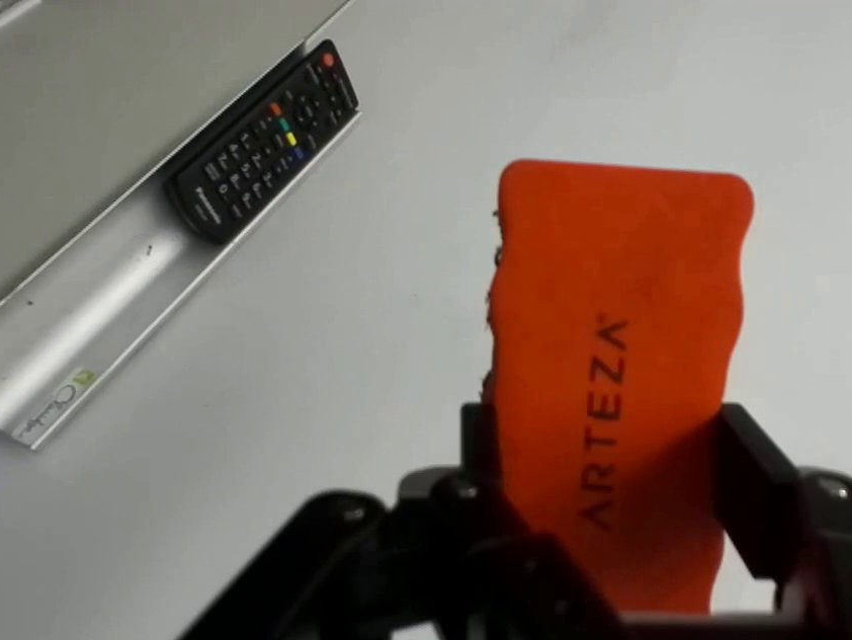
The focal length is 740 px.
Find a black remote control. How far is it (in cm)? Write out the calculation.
Position in the image: (252, 155)
Opposite edges: (237, 108), (296, 173)
Apparent size = sqrt((296 - 237)^2 + (173 - 108)^2) = 88 px
True size ≈ 5.6 cm
Depth = focal length * true size / apparent size = 740 * 5.6 / 88 = 47.1 cm
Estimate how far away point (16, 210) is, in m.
0.464
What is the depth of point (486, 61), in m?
0.615
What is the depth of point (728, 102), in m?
0.555
